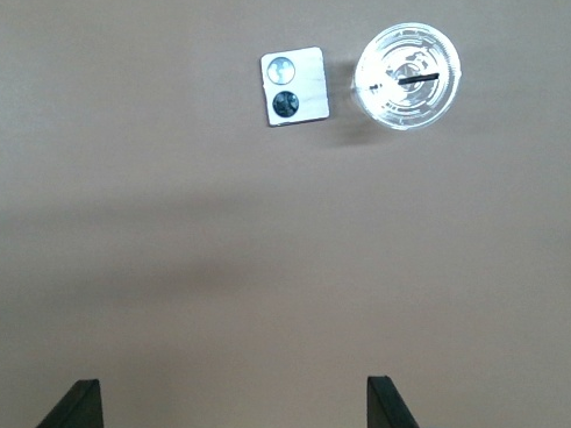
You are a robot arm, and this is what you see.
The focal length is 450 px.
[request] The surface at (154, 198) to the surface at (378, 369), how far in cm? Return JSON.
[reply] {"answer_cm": 39.1}
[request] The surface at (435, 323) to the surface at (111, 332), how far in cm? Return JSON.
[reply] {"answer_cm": 45.3}
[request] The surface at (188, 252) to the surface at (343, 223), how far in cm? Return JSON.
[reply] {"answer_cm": 21.0}
